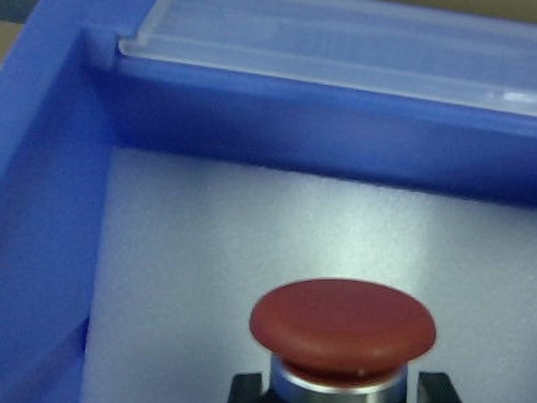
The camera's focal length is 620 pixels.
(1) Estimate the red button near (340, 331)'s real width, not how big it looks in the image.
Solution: 1.6 in
